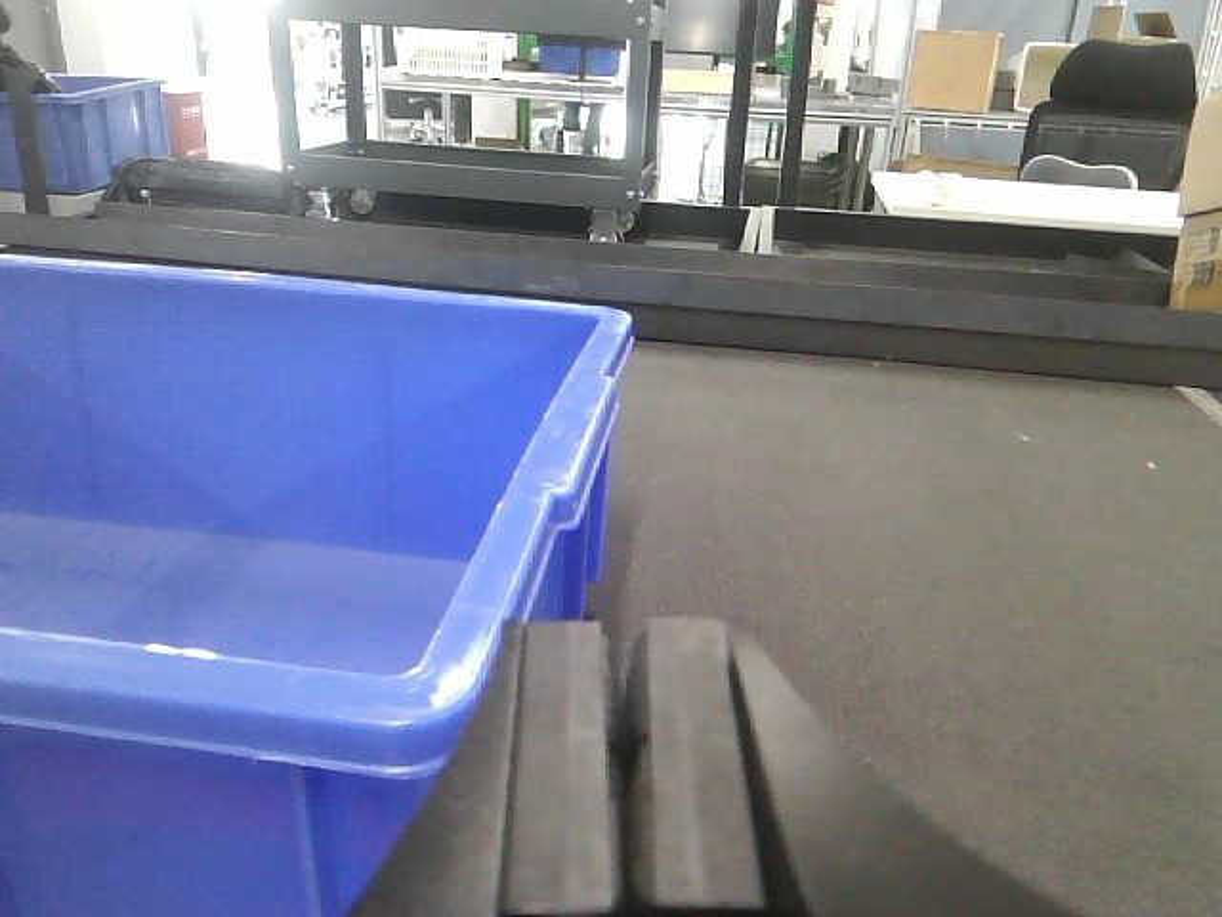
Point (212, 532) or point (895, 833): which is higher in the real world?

Point (895, 833).

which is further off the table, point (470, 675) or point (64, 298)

Point (470, 675).

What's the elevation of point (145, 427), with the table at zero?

2.7 inches.

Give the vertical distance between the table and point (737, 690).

9.9 inches.

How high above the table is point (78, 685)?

6.5 inches.

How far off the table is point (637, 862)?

9.9 inches.

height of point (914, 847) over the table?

10.1 inches.

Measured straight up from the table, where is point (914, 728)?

0.0 inches.

